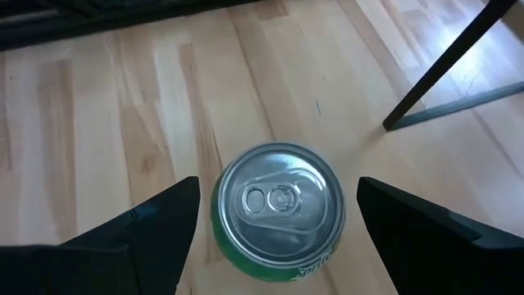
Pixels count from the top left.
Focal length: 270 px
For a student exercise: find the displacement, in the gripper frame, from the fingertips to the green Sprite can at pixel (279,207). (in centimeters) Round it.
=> 0 centimetres left / 1 centimetre down / 0 centimetres forward
